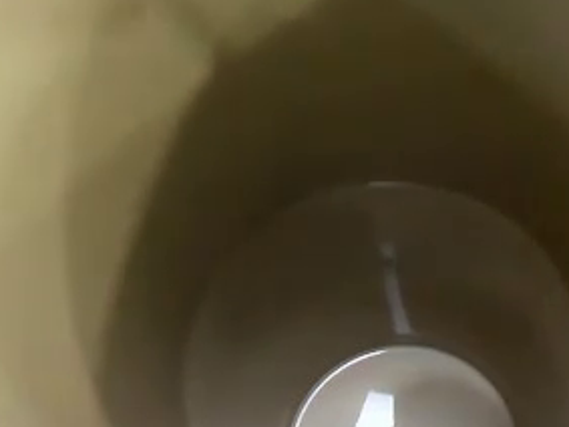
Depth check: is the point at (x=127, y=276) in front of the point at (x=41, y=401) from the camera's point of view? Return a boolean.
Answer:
False
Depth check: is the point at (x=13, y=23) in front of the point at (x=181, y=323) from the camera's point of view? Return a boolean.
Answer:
True
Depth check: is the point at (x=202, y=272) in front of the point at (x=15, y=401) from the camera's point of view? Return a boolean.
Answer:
False
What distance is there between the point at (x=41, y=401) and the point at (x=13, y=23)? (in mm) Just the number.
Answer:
53
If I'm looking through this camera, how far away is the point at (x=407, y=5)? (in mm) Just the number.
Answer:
125
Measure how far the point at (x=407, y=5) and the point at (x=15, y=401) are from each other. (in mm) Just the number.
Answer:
92
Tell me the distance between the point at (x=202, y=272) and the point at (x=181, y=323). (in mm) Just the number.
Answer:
11
